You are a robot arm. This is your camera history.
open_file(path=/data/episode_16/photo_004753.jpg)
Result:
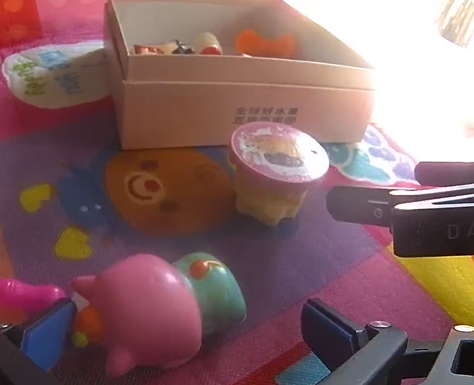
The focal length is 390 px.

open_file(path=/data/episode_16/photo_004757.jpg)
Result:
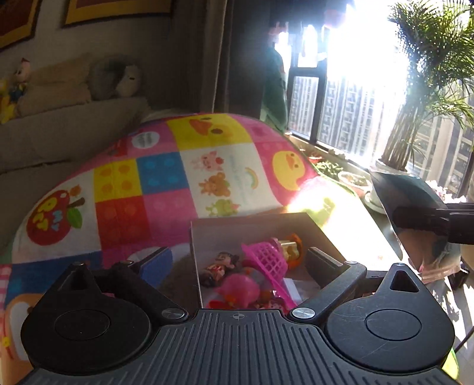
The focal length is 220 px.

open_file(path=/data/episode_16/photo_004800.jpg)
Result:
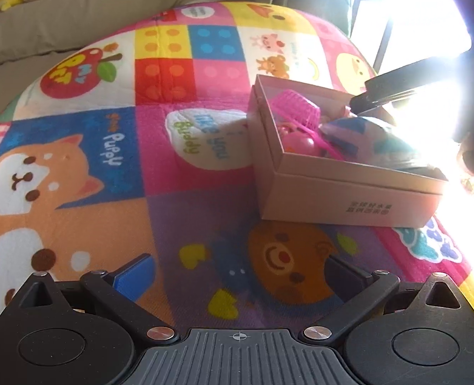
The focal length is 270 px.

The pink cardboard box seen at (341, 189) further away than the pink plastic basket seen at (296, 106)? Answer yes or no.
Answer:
No.
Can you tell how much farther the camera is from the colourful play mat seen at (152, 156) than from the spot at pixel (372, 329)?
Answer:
22 centimeters.
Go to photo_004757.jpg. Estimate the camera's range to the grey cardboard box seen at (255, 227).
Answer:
35 centimeters.
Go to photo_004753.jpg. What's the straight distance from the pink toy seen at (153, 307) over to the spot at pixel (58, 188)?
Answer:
12 centimeters.
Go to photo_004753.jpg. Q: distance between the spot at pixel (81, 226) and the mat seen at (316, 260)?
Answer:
13 centimeters.
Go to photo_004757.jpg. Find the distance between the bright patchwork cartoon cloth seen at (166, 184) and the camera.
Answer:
44 centimeters.
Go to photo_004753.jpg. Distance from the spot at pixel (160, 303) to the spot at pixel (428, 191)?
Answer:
13 centimeters.
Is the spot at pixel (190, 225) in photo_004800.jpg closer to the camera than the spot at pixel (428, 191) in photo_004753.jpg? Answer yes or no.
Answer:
No.
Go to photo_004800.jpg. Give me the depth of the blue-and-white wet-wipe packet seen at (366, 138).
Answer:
24 centimeters.
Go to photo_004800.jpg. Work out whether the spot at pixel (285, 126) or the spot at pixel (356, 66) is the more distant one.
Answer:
The spot at pixel (356, 66).
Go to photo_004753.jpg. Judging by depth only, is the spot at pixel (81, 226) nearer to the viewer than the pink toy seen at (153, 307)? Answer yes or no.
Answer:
No.
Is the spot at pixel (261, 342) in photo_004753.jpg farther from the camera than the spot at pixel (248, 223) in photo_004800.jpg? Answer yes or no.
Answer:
No.
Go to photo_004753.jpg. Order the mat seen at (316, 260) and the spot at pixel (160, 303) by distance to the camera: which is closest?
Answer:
The spot at pixel (160, 303).
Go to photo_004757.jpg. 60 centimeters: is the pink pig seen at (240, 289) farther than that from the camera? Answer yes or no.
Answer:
No.
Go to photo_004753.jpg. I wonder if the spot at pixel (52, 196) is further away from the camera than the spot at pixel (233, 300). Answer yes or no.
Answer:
Yes.
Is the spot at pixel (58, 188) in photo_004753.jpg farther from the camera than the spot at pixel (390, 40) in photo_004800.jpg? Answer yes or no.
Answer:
No.
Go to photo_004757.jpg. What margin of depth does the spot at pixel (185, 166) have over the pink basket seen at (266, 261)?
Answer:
20 centimeters.
